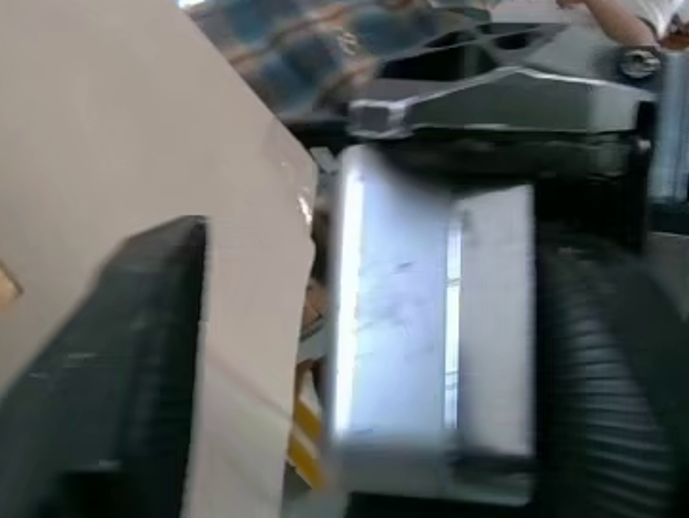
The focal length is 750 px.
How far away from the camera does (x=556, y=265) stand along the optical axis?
81 mm

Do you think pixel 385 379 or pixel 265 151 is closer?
pixel 385 379

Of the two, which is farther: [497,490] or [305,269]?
[305,269]

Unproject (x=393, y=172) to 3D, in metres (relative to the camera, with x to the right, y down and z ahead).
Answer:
(0.007, -0.012, 0.101)

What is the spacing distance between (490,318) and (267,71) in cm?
86.7

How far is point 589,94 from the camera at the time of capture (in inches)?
4.39

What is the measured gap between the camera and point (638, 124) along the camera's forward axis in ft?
0.41

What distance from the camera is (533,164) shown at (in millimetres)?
107

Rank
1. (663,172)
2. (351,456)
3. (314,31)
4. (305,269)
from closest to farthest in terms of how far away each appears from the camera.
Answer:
(351,456), (663,172), (305,269), (314,31)

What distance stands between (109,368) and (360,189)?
4.5 cm

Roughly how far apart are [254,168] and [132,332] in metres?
0.50

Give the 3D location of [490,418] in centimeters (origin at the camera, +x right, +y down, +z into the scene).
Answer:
(1.7, 1.8, 8.9)

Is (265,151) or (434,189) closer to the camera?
(434,189)

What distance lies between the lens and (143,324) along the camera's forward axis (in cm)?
7.2

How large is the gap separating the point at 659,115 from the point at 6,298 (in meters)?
0.20

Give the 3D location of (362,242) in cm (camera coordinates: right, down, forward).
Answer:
(0.2, -0.2, 9.8)

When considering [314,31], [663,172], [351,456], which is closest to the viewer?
[351,456]

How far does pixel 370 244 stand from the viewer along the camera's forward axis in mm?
98

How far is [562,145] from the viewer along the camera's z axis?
0.11 m

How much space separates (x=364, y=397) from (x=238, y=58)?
0.89 metres

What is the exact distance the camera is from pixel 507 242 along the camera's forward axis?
9.8 centimetres

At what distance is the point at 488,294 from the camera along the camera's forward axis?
0.311 ft
